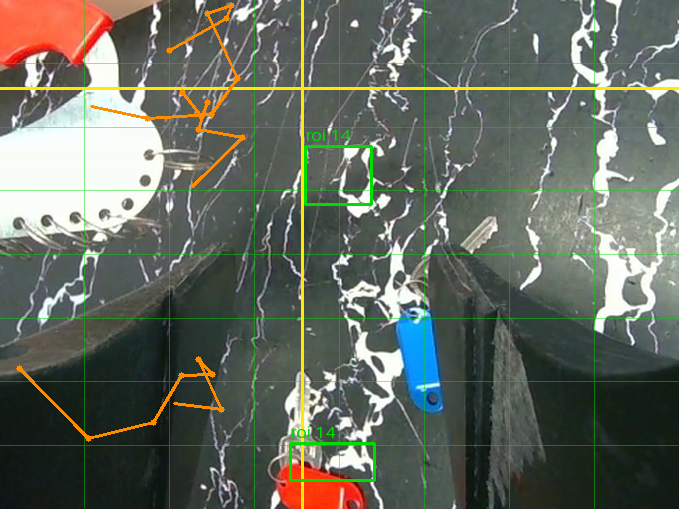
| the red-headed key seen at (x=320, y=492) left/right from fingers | Left 13 millimetres. |
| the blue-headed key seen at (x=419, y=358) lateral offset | Right 36 millimetres. |
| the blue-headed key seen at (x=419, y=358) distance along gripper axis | 22 millimetres. |
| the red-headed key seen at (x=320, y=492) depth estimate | 271 millimetres. |
